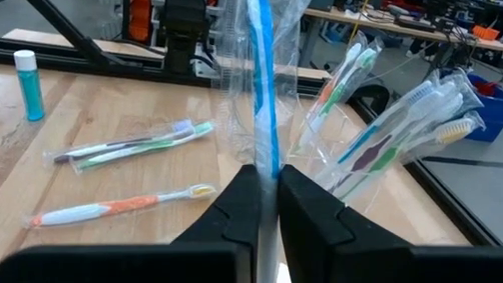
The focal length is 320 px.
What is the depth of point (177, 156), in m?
0.427
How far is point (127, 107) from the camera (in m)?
0.509
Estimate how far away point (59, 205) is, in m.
0.324
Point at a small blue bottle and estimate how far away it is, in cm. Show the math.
Pixel: (24, 55)
Edges: (23, 50), (37, 120)
Size in the image = √((37 - 23)² + (120 - 50)²) = 71 px
True size ≈ 9.4 cm
Distance = focal length · true size / size in the image = 320 · 9.4 / 71 = 42.4 cm
